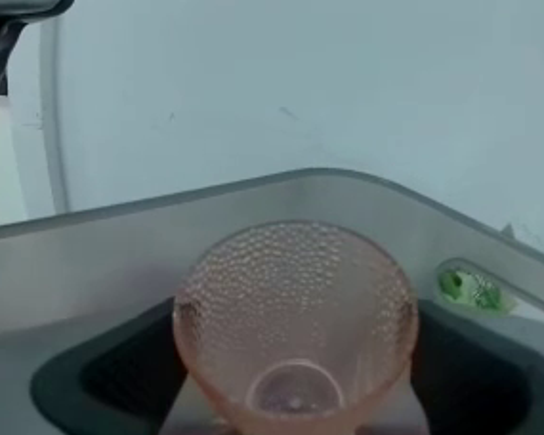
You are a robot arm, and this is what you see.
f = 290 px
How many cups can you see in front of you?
One
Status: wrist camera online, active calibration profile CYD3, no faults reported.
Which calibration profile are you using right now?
I'm using calibration profile CYD3.
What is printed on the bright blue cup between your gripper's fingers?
The cup isn't bright blue; it's a translucent pale pink, and I can't see any print on it.
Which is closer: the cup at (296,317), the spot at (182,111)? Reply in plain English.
The cup at (296,317) is closer to the camera.
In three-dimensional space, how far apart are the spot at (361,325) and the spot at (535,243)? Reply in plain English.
The distance is about 45 cm.
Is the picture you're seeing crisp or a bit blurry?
A bit blurry
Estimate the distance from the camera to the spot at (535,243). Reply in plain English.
Estimated at 35 cm.
